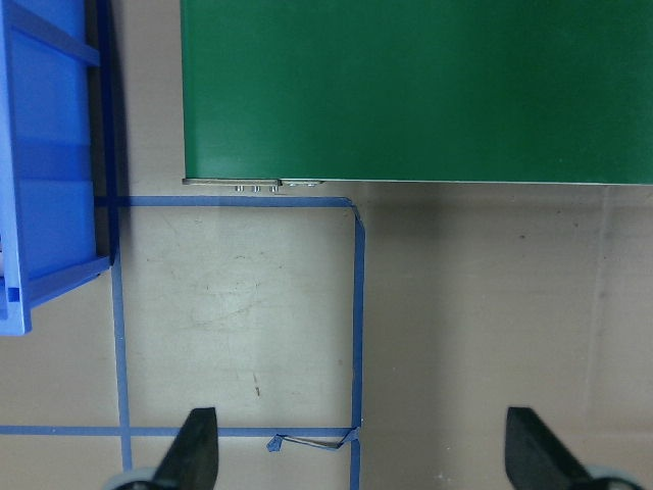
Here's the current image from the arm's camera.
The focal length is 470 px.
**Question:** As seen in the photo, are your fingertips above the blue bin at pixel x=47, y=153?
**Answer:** No.

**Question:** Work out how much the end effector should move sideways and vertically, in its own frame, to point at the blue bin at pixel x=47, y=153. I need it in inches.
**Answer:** Shift 9.3 inches left and 4.2 inches up.

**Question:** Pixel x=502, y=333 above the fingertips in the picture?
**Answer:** Yes.

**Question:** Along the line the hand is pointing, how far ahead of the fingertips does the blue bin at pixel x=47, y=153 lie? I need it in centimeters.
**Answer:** 22.4 centimeters forward.

